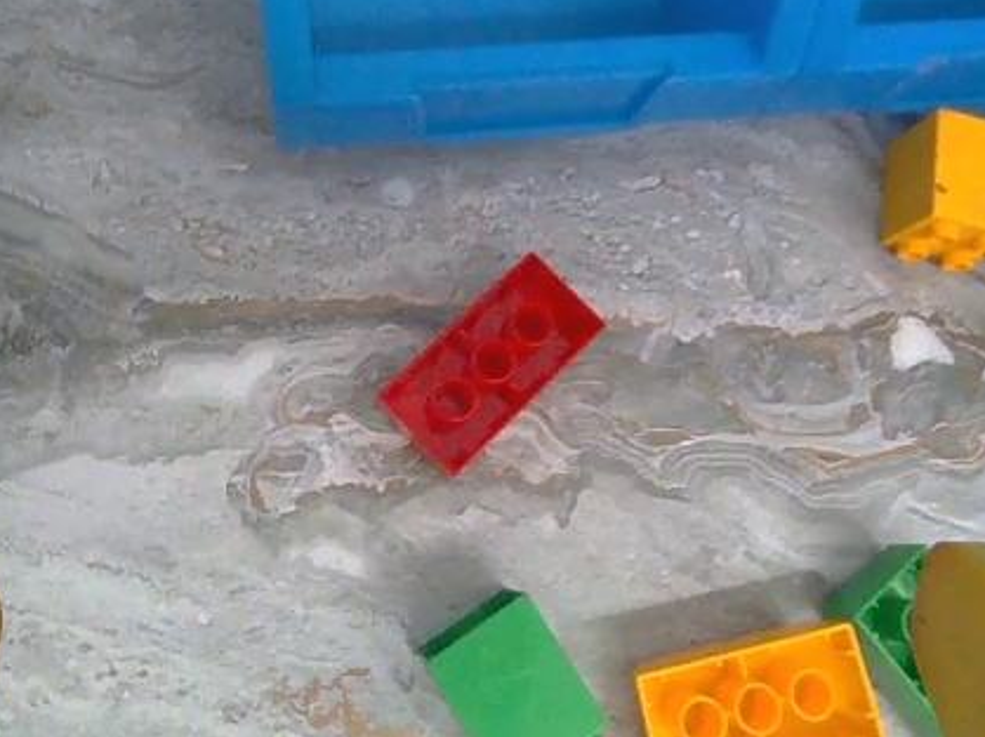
To avoid the green brick located at 514,693, the gripper should sidestep left.
the location of the green brick located at 514,693 relative to the red brick located at 491,361, in camera left/right, up/down, forward/back: 0.2 inches to the right, 3.1 inches down and 1.5 inches back
